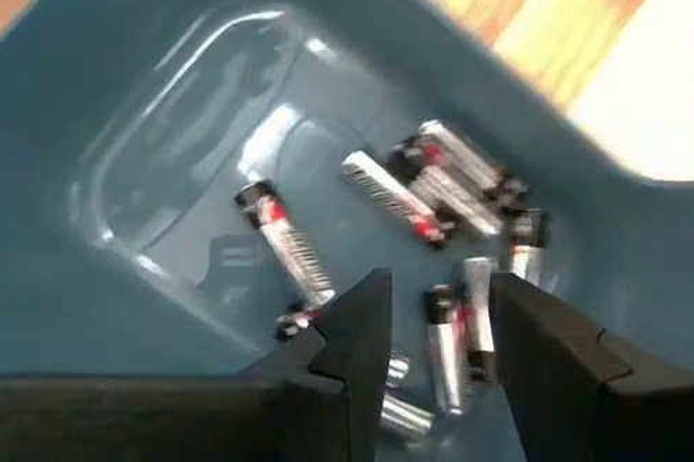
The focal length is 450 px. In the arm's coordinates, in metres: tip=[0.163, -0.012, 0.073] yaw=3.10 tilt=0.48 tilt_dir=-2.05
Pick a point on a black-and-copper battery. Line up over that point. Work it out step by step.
Black-and-copper battery: at (388, 192)
Spot straight below the gripper: (388, 280)
Gap right in the picture ≈ -0.001 m
Gap up in the picture ≈ 0.033 m
Picture right, in the arm's axes = (cos(yaw), sin(yaw)) = (cos(3.10), sin(3.10)) = (-0.999, 0.042)
Picture up, in the arm's axes = (-sin(yaw), cos(yaw)) = (-0.042, -0.999)
Move = gap right × picture right + gap up × picture up = -0.001 × (-0.999, 0.042) + 0.033 × (-0.042, -0.999) = (0.000, -0.033) m
Goal = tip + move = (0.163, -0.012) + (0.000, -0.033) = (0.163, -0.045) m
Distance to move = √(0.000² + (-0.033)²) = 0.033 m
Already lined up (within 0.02 m)? 0.033 ≥ 0.02, so no
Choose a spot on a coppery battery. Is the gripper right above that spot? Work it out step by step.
Coppery battery: at (438, 189)
Spot straight below the gripper: (388, 280)
Gap right in the picture ≈ 0.018 m
Gap up in the picture ≈ 0.035 m
Picture right, in the arm's axes = (cos(yaw), sin(yaw)) = (cos(3.10), sin(3.10)) = (-0.999, 0.042)
Picture up, in the arm's axes = (-sin(yaw), cos(yaw)) = (-0.042, -0.999)
Move = gap right × picture right + gap up × picture up = 0.018 × (-0.999, 0.042) + 0.035 × (-0.042, -0.999) = (-0.019, -0.034) m
Goal = tip + move = (0.163, -0.012) + (-0.019, -0.034) = (0.144, -0.046) m
Distance to move = √((-0.019)² + (-0.034)²) = 0.039 m
Lined up (within 0.02 m)? 0.039 ≥ 0.02, so no
